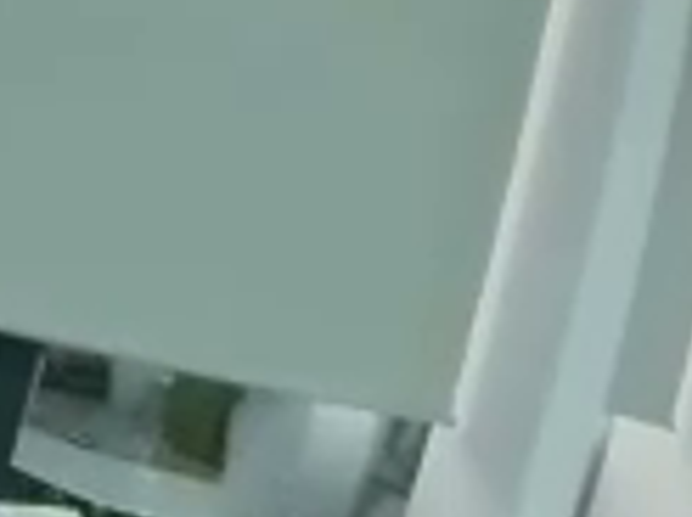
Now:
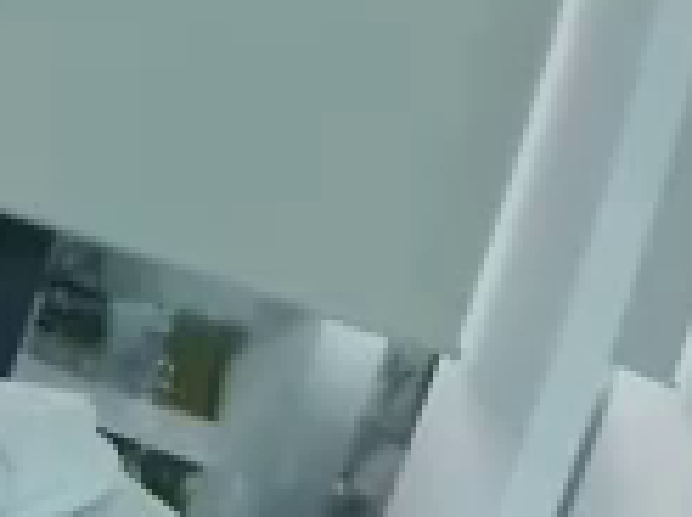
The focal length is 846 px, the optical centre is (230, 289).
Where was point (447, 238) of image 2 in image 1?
[432, 307]
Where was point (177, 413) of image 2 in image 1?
[179, 476]
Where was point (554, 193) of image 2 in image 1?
[537, 255]
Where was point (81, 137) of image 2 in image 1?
[63, 245]
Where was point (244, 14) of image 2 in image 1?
[219, 110]
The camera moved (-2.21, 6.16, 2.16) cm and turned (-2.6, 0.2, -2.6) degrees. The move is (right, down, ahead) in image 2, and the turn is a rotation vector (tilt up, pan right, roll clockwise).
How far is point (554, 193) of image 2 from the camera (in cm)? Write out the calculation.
Same point in image 1: (537, 255)
Lens distortion: too large to triangulate
Depth ≈ 131.6 cm
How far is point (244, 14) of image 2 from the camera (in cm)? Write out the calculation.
Same point in image 1: (219, 110)
Lens distortion: too large to triangulate
Depth ≈ 93.7 cm
